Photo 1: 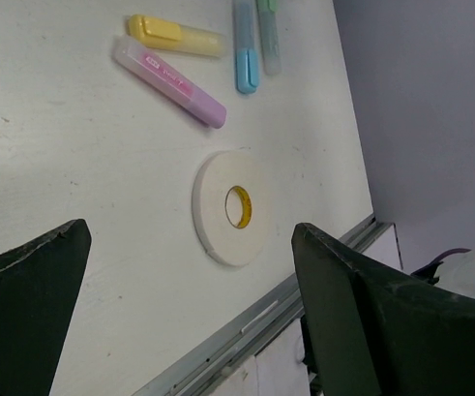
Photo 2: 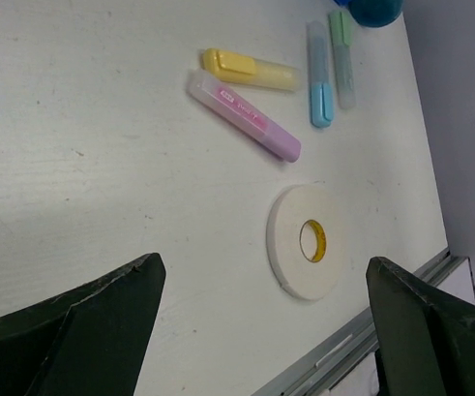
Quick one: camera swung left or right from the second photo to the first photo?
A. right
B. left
A
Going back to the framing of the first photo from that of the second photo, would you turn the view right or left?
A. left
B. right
B
